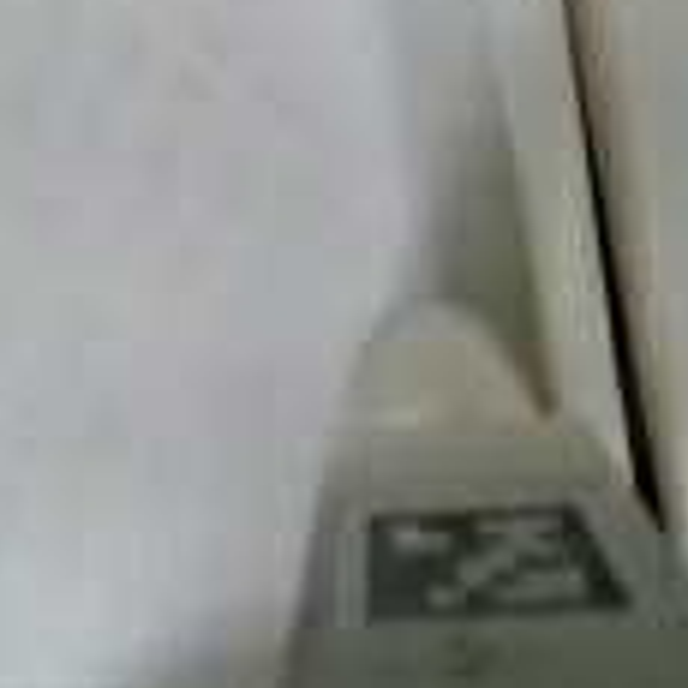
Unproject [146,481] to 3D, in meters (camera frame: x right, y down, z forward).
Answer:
(-0.030, 0.012, 0.149)

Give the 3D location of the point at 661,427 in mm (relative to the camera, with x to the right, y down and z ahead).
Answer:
(41, 6, 119)

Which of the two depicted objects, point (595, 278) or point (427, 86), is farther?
point (427, 86)

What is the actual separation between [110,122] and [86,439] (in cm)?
2.8

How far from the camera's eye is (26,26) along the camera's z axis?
0.139 meters

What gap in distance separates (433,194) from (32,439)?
0.064m

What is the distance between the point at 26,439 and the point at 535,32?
85mm

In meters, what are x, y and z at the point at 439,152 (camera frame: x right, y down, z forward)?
(0.014, -0.016, 0.140)

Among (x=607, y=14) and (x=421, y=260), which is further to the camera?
(x=421, y=260)

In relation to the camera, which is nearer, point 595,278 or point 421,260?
point 595,278

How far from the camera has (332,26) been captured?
138mm

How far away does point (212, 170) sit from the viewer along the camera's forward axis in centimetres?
14.1

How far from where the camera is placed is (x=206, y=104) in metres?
0.140

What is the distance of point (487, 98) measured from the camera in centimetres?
13.8

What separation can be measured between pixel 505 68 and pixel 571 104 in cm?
2.6

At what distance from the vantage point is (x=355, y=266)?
143 millimetres

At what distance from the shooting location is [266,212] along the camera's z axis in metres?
0.142

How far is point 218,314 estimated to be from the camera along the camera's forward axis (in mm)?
145

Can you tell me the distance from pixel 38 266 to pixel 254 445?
3.5 cm

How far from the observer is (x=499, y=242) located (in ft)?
0.465

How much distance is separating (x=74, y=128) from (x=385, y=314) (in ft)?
0.156
